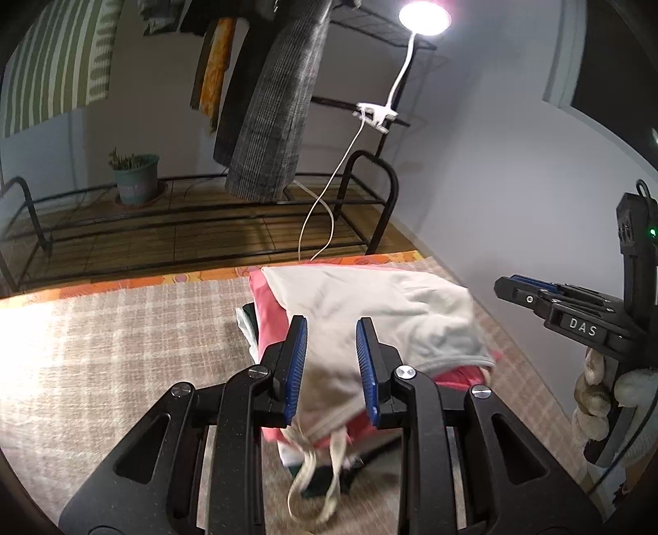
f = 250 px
Of the spot at pixel [504, 356] and the spot at pixel [192, 228], the camera is closer to the spot at pixel [504, 356].
The z-distance from the camera to the spot at pixel [156, 138] is 0.88 meters.
The real-world distance between the spot at pixel [192, 228] and the spot at pixel [301, 71] is approximately 0.73 meters.
The distance from the spot at pixel [524, 350] to the spot at pixel [399, 205] is 0.95 meters.
The depth of the spot at pixel [524, 350] is 0.73 meters.
Between the spot at pixel [399, 205] and the spot at pixel [261, 384], the one closer to the camera is the spot at pixel [261, 384].
The spot at pixel [301, 71] is at a depth of 0.37 meters.
